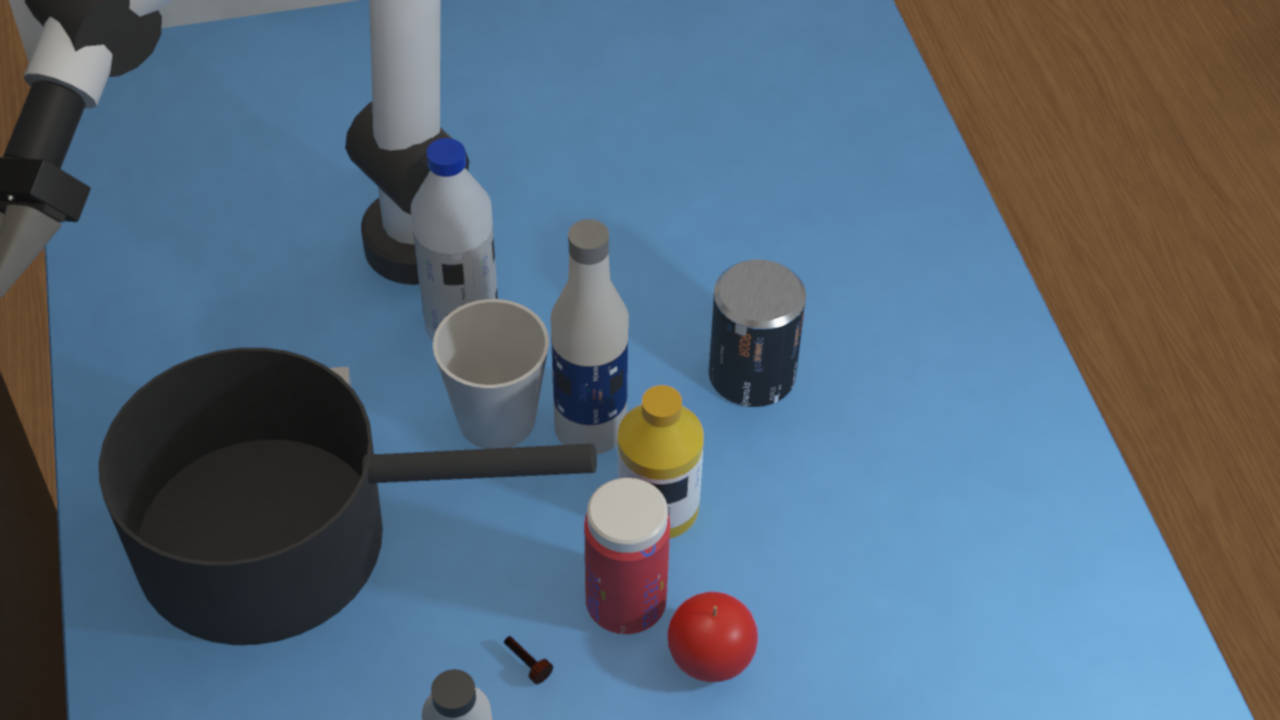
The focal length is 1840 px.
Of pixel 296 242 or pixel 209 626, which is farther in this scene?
pixel 296 242

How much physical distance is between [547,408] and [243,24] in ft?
1.894

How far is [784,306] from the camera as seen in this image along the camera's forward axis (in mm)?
1463

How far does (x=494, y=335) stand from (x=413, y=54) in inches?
9.23

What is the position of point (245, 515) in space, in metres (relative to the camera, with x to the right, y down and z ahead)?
(-0.312, 0.123, 1.456)

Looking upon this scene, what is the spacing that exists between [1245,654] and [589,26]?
127.4 centimetres

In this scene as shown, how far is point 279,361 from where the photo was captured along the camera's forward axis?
1.427 metres

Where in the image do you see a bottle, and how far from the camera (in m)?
(664, 452), 1.375 m

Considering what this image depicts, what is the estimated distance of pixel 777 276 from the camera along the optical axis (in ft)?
4.866

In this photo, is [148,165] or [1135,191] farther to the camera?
[1135,191]

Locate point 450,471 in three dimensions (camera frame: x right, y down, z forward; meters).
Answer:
(-0.138, 0.081, 1.343)

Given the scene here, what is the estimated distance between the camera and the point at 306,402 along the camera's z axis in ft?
4.783

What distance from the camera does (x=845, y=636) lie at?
4.589 ft

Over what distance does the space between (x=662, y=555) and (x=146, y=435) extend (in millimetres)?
416

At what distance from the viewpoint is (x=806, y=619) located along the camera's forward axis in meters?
1.408

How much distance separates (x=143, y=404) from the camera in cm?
140.3

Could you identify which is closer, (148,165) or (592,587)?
(592,587)

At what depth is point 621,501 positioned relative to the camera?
1.321m
